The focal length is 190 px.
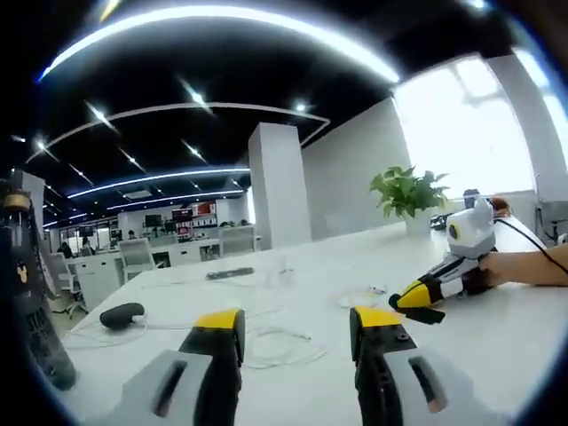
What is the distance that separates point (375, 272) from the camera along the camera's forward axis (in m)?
0.396

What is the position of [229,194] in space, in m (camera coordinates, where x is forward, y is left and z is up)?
(5.013, 1.794, 0.823)

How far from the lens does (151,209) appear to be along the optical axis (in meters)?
4.157

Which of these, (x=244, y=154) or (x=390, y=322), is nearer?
(x=390, y=322)

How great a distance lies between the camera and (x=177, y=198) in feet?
14.676

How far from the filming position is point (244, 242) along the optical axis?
2.016m

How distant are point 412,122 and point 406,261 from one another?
7.665 feet

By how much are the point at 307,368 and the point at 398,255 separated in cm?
46.7

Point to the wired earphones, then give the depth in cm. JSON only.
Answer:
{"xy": [275, 342], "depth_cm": 19.0}

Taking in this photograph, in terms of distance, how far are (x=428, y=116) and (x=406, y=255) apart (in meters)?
2.241

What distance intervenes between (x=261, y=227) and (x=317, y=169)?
156.6 cm

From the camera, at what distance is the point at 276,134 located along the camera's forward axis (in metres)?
2.777

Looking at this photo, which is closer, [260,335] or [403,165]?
[260,335]

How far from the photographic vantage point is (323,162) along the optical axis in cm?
327.8

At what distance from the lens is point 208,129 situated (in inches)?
114.56

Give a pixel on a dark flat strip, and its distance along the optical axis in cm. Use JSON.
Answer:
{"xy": [229, 273], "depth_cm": 51.4}

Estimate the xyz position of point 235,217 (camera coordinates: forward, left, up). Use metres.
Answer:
(4.881, 1.551, 0.169)

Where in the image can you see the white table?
(497,346)

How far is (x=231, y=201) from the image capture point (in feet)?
16.174

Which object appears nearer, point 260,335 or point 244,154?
point 260,335

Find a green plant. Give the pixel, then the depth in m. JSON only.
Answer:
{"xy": [408, 191], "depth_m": 0.681}

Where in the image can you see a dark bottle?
(31, 293)
